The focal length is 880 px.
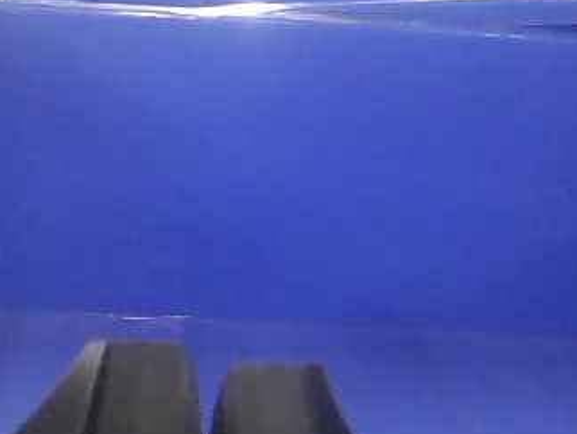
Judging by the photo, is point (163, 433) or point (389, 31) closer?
point (163, 433)

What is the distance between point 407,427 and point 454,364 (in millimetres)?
65

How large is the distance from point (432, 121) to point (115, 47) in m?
0.166

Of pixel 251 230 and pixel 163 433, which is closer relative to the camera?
pixel 163 433

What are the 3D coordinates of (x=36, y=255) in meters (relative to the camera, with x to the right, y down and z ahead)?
(-0.136, 0.021, 0.468)

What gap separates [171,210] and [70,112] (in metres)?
0.074

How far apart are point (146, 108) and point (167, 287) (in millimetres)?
102

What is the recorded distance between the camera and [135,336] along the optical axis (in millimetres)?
512

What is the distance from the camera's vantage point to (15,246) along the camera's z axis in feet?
1.527

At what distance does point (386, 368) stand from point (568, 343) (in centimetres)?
11.3

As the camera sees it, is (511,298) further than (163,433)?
Yes

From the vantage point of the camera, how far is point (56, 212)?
1.513 feet

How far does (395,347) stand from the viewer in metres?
0.487

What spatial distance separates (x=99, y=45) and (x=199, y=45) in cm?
5.0

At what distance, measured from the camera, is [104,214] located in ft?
1.523

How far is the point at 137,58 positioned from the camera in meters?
0.437

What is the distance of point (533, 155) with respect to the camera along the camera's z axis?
48.1cm

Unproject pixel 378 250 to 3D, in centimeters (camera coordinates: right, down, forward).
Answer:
(4.9, 1.8, 49.0)

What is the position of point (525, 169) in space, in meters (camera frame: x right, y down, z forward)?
(0.123, -0.025, 0.484)

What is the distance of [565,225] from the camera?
0.498 metres

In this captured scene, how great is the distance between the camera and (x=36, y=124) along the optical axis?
443mm
